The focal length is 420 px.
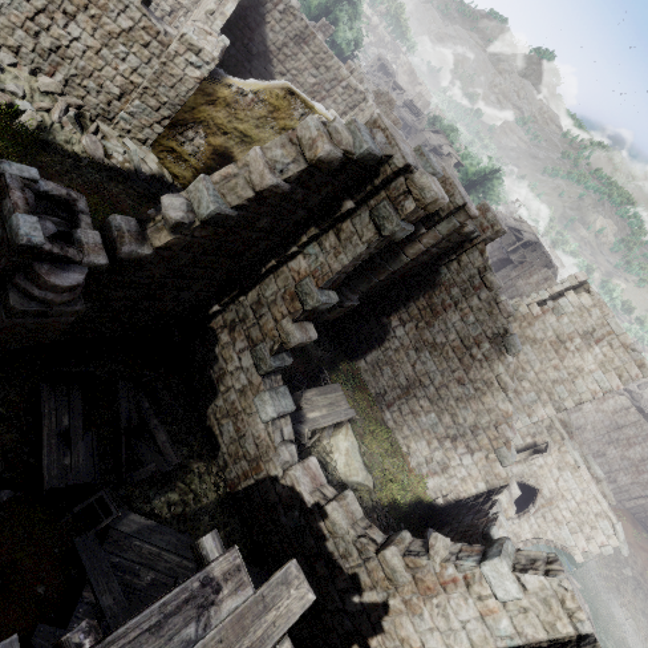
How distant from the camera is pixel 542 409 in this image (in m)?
19.6

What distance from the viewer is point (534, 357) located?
1998cm

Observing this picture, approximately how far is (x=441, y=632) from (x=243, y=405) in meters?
6.12

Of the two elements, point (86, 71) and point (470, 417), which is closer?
point (86, 71)

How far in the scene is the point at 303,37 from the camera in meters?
21.3

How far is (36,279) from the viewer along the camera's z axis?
6079 mm

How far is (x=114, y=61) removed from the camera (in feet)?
43.6

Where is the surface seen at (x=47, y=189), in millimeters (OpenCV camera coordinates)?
(-4114, -2027, 6367)

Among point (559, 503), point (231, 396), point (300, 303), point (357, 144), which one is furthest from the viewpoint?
point (559, 503)

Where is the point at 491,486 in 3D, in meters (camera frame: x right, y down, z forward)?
(6.53, 6.22, 16.70)

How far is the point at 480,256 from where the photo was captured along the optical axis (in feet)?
53.8

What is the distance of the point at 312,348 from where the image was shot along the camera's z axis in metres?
17.7

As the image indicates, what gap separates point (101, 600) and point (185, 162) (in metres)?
13.7

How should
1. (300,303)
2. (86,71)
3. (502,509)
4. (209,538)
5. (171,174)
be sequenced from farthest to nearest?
(171,174) → (502,509) → (86,71) → (300,303) → (209,538)

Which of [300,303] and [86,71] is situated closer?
[300,303]

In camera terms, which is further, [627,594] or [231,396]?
[627,594]

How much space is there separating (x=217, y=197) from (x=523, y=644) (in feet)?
30.7

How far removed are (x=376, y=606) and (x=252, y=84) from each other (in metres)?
15.3

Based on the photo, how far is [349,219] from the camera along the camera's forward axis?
9034 mm

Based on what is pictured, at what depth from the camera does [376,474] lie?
52.1ft

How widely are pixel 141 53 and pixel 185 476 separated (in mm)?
12712

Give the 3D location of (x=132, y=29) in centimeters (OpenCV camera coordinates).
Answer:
(-587, -905, 1261)

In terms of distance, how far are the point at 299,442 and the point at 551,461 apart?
13.8 m
